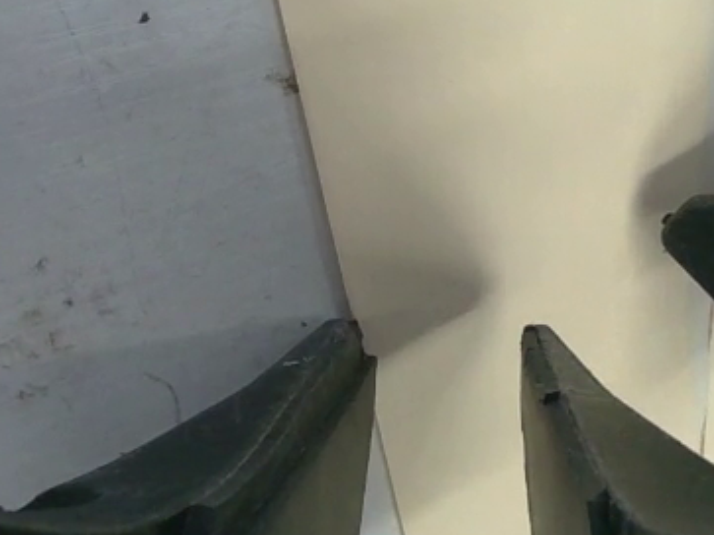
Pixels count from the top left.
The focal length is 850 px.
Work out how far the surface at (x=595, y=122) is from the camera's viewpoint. 16.3 cm, roughly.
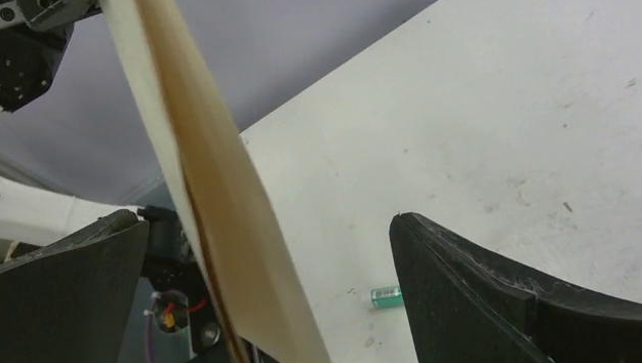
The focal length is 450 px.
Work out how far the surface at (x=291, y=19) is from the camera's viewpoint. 69.6 cm, roughly.
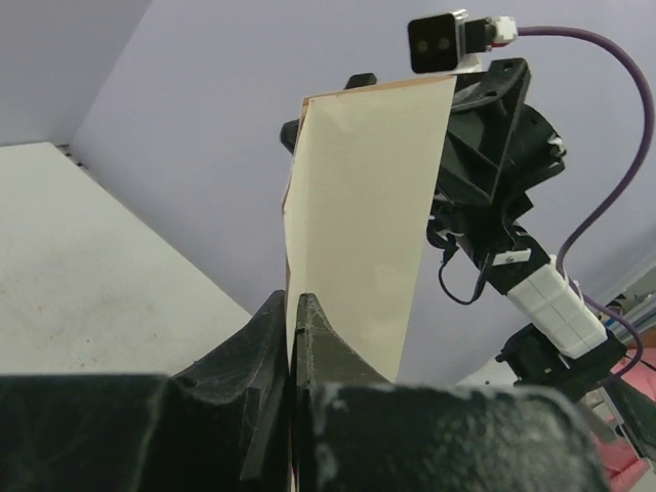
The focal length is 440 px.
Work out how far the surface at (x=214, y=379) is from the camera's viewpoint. 7.5 cm, roughly.
